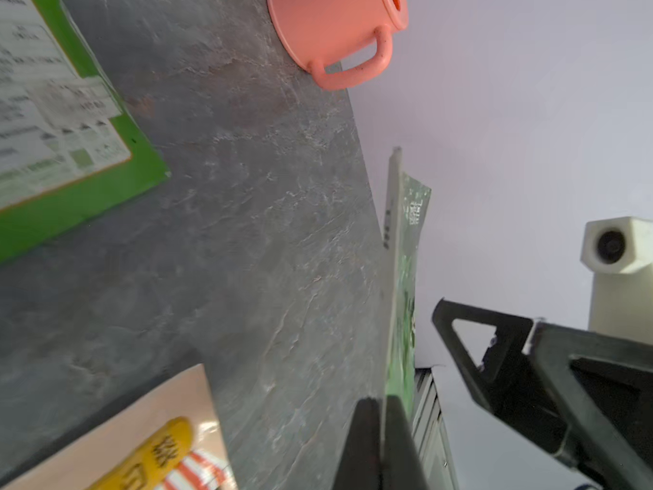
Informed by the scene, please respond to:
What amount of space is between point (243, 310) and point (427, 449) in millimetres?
411

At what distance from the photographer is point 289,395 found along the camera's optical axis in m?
0.275

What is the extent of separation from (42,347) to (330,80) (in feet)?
0.995

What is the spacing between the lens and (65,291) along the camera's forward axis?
16.7 centimetres

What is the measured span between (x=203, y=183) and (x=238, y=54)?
0.394 ft

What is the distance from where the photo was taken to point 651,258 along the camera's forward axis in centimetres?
14.6

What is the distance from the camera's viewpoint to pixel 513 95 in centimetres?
40.6

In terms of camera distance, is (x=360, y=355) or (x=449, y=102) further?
(x=449, y=102)

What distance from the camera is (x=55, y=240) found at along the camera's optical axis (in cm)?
16.7

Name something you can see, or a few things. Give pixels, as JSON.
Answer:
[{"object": "packet", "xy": [403, 273]}]

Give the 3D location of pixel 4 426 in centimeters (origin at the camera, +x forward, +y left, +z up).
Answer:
(14.7, 12.3, -6.5)

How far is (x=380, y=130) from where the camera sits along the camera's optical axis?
1.638 feet

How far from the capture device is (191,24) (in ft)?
0.799

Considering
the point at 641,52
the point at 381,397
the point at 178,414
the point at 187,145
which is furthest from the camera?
the point at 641,52

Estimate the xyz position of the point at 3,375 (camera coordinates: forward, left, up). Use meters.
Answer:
(0.148, 0.125, -0.048)

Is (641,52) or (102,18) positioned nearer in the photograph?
(102,18)

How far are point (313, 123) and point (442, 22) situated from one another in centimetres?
25.2

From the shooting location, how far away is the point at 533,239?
0.435 meters
